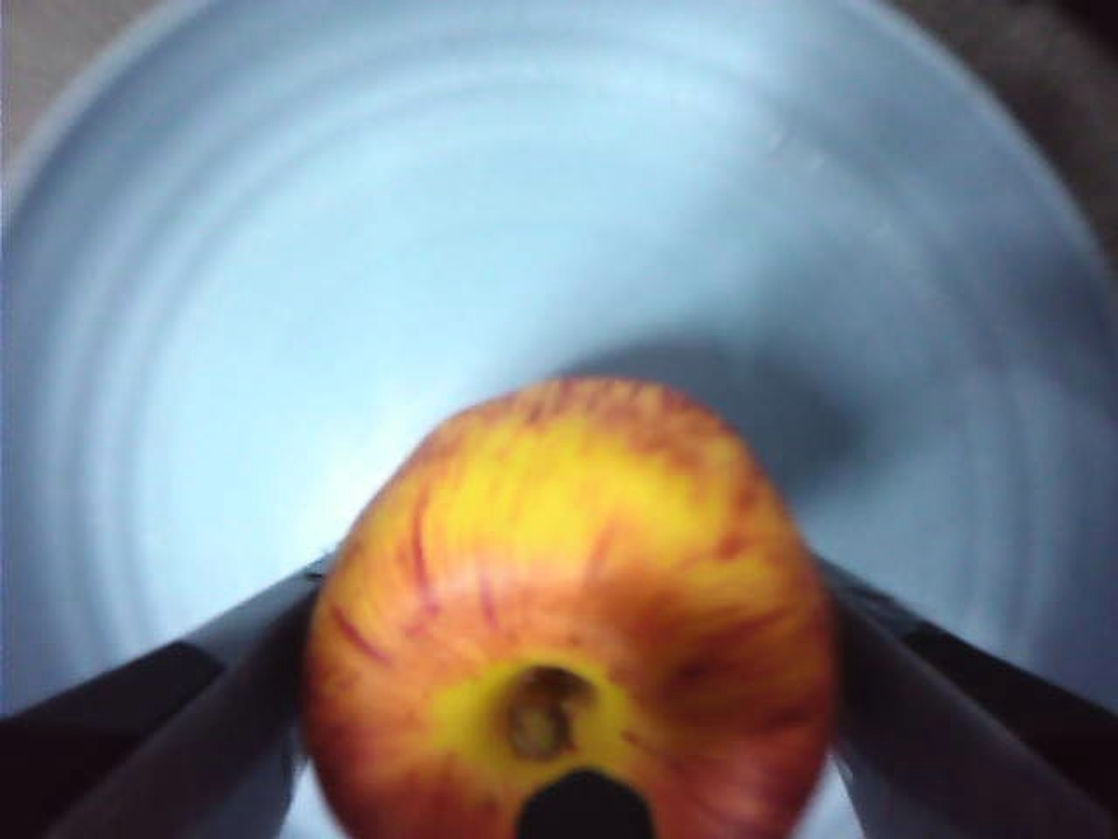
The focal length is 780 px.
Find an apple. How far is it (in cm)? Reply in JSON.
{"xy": [580, 586], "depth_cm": 7.8}
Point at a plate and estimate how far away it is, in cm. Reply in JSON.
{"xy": [304, 228], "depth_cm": 14.1}
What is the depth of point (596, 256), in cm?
13.9
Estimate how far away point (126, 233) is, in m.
0.136
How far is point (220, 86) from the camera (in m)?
0.127
